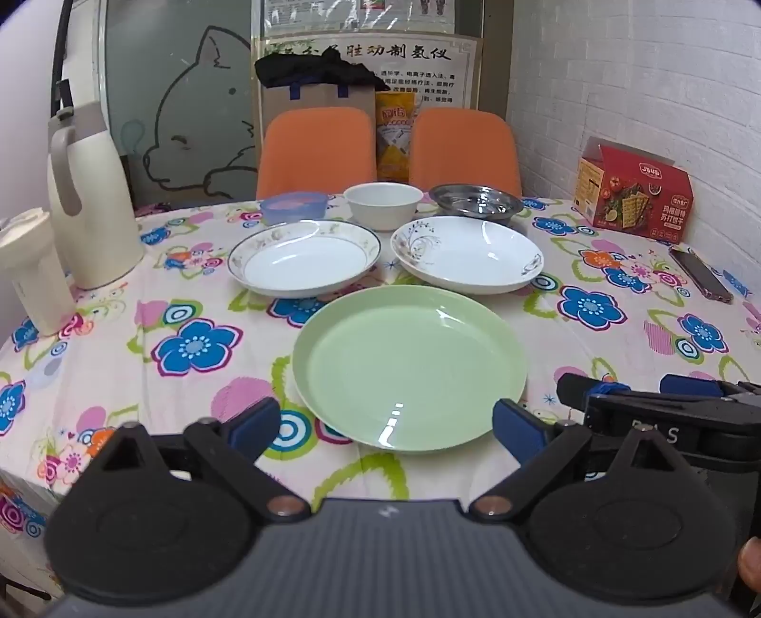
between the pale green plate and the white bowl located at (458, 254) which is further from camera white bowl
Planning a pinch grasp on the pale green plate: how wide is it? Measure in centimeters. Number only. 18.1
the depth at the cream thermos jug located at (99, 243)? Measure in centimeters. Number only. 35.0
